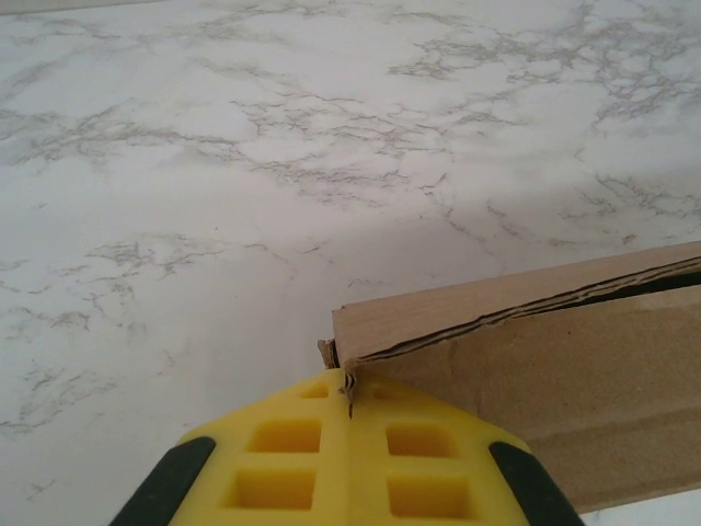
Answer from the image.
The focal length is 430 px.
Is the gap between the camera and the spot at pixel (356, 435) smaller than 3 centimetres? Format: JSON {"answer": false}
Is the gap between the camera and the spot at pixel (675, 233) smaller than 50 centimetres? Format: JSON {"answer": true}
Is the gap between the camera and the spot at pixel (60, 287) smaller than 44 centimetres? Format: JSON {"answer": true}
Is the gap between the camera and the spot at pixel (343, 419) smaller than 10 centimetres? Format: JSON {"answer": true}
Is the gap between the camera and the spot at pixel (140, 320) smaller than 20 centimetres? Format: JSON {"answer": false}
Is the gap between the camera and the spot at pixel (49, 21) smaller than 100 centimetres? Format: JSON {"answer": true}
